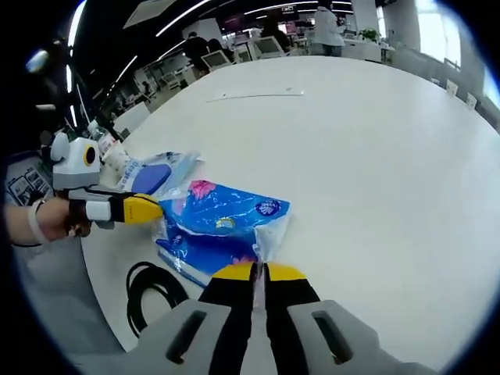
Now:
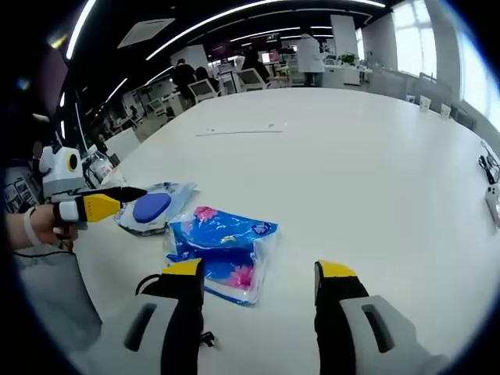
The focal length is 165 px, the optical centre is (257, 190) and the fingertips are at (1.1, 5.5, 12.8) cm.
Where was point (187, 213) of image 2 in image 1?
[179, 189]
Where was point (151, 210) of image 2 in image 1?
[148, 184]
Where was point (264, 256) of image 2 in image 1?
[270, 247]
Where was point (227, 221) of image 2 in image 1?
[226, 197]
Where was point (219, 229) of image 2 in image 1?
[216, 207]
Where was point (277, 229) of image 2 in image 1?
[289, 209]
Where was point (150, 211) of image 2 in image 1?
[148, 185]
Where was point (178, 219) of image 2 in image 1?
[169, 196]
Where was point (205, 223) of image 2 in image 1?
[200, 200]
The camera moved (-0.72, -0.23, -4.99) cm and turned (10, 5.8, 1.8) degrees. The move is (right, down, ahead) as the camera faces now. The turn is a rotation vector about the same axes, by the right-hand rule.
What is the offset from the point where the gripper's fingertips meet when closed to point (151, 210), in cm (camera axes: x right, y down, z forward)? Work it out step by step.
Same point in image 1: (148, 184)
Lens distortion: large, but it has little effect on this depth
Corrected for the turn = (148, 184) rotated by (-10, -5.8, -1.8) degrees = (121, 218)
Disparity in x = 121 - 151 = -30 px
Pixels from centre = 121 - 257 = -136 px
Depth = (focal length * move right - pixels from centre * move ahead) / disparity = (165 * (-0.72) - (-136) * (-4.99)) / (-30) = (-118.8 - 678.64) / (-30) = -797.44 / (-30) = 26.6 cm
Right of the camera ~ -20.4 cm
Down from the camera ~ 3.9 cm
From the fingertips = (right, down, depth) - fingertips = (-20.4, 3.9, 26.6) - (1.1, 5.5, 12.8) = (-21.5, -1.6, 13.8) cm
Would closing now pinch that exact spot? no
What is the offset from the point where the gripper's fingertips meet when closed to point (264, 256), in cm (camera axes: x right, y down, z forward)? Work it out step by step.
Same point in image 1: (270, 247)
Lens distortion: too large to triangulate
Depth by eye ~ 17.0 cm
Right of the camera ~ 0.7 cm
Down from the camera ~ 7.3 cm
From the fingertips = (right, down, depth) - fingertips = (0.7, 7.3, 17.0) - (1.1, 5.5, 12.8) = (-0.4, 1.8, 4.2) cm
Would closing now pinch that exact spot? no
